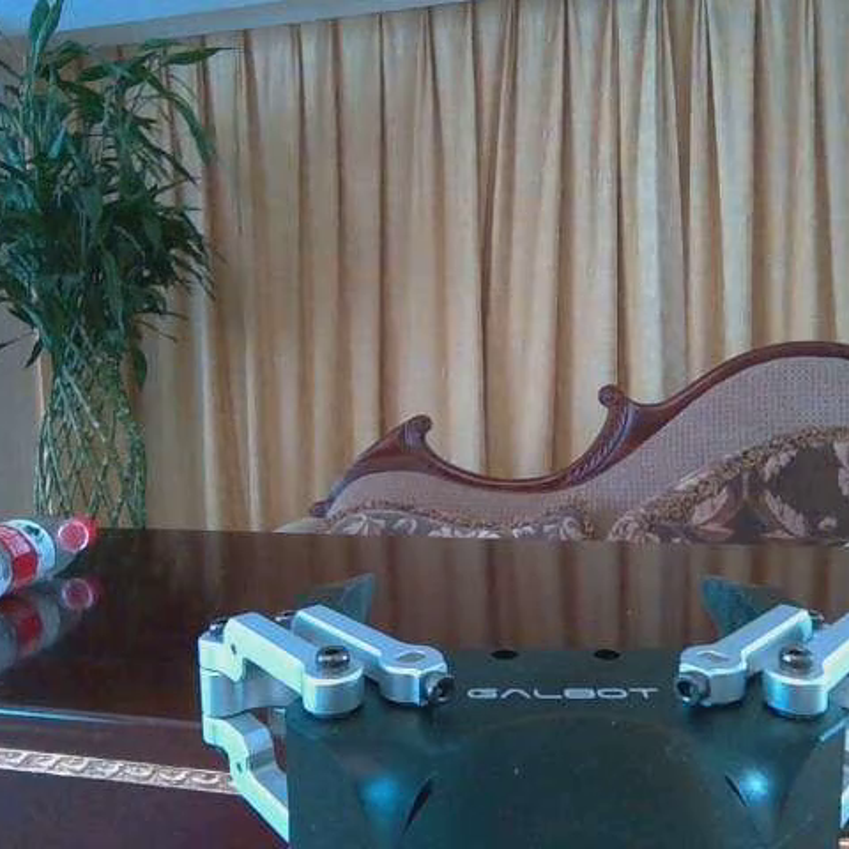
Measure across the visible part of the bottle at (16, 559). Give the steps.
Actual size ≈ 5.6 cm
Opposite edges: (1, 523), (27, 583)
Apparent size = √((27 - 1)² + (583 - 523)²) = 65 px
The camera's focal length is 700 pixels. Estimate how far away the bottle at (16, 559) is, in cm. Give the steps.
Depth = focal length × actual size / apparent size = 700 × 5.6 / 65 = 60.3 cm
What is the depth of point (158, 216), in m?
2.056
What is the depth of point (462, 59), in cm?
247.5
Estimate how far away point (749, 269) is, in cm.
235.7
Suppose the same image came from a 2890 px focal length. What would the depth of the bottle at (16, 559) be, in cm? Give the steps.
Depth = focal length × actual size / apparent size = 2890 × 5.6 / 65 = 249.0 cm
